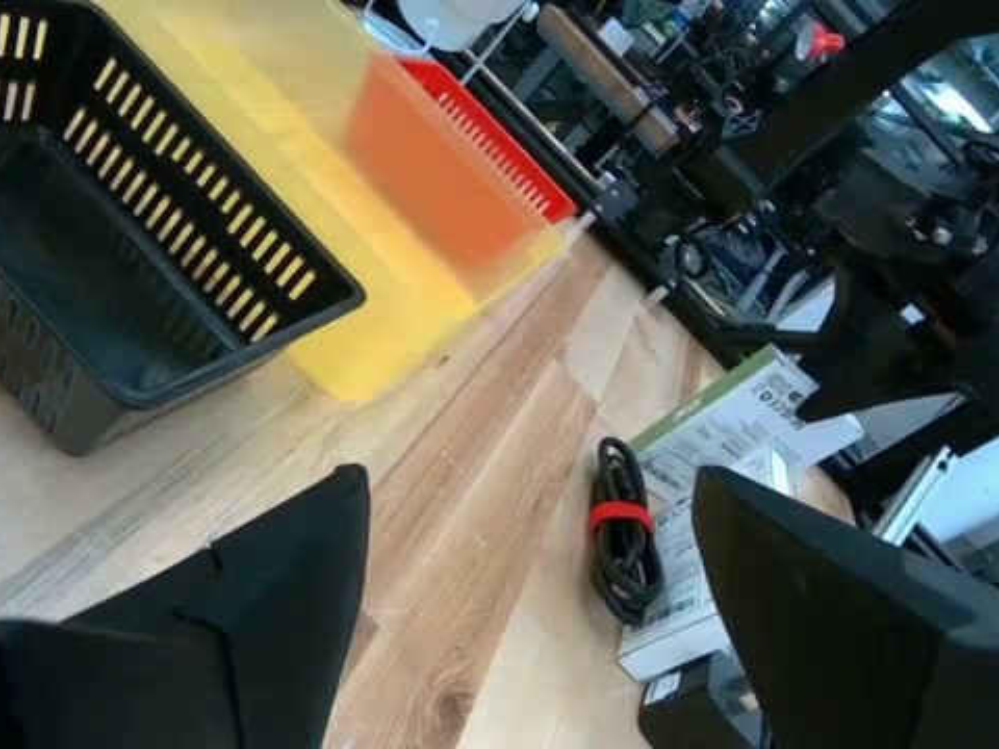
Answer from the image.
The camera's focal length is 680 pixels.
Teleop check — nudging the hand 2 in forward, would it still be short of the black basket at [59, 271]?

yes

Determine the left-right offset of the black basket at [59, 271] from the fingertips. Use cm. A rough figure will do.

left: 16 cm

